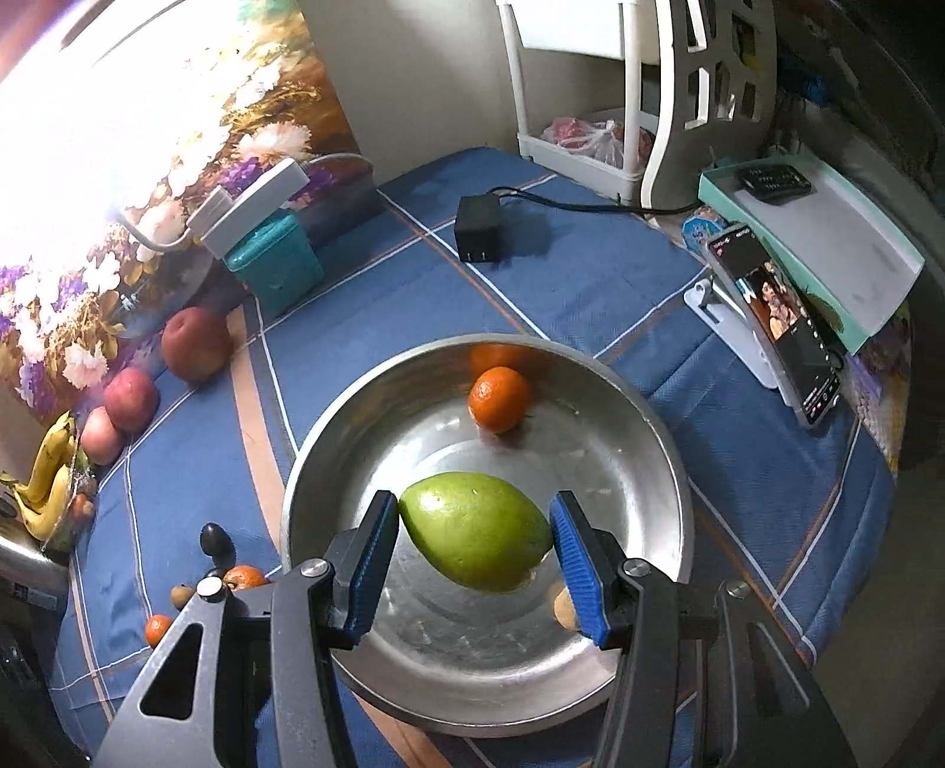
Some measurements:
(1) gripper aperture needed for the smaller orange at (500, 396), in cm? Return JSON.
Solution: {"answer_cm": 3.9}
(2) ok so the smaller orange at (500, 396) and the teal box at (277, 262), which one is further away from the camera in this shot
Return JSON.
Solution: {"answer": "teal box"}
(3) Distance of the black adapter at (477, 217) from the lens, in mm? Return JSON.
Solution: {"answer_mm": 290}
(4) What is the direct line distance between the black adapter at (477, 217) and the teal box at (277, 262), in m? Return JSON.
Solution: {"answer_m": 0.193}
